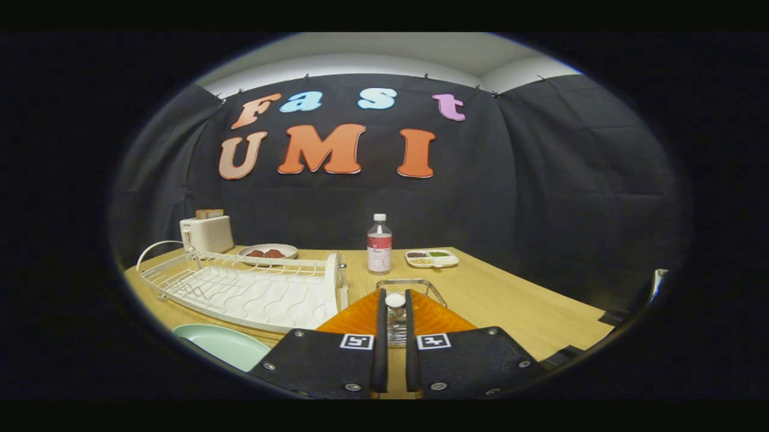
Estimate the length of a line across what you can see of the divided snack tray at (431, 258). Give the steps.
Real size ≈ 16.7 cm
Edge pixels: (405, 259), (458, 259)
Apparent size = 458 − 405 = 53 px
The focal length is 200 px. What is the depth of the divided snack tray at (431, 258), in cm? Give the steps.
Depth = focal length × real size ÷ apparent size = 200 × 16.7 ÷ 53 = 63.0 cm
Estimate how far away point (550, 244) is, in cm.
63.4
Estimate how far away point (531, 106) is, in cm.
59.6
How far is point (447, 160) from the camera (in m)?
0.77
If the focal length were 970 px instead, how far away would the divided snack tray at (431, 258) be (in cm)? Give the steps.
Depth = focal length × real size ÷ apparent size = 970 × 16.7 ÷ 53 = 305.6 cm
